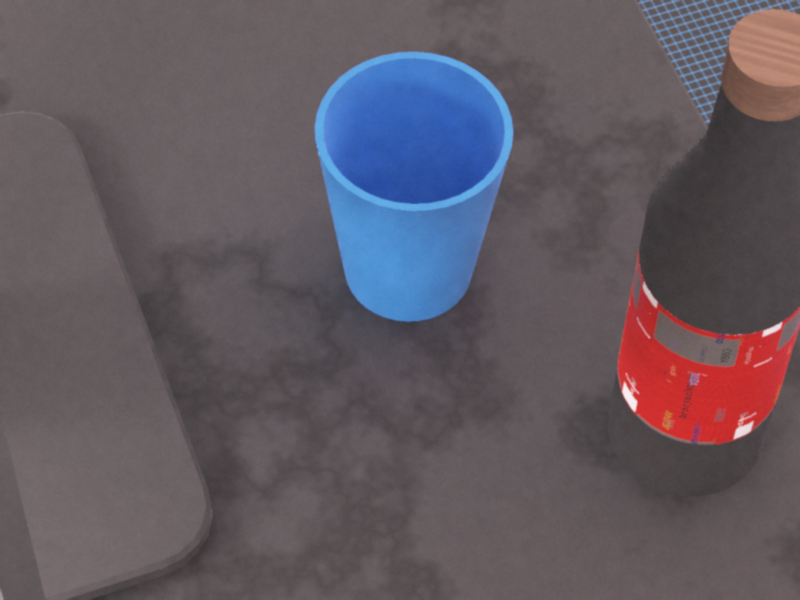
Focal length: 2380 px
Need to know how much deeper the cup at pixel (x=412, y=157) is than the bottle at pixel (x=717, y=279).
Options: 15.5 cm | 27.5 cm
15.5 cm
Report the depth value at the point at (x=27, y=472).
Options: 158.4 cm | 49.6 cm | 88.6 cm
88.6 cm
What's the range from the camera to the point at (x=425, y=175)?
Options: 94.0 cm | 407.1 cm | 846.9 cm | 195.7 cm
94.0 cm
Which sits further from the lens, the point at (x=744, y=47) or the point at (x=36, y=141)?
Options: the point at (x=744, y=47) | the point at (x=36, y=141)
the point at (x=36, y=141)
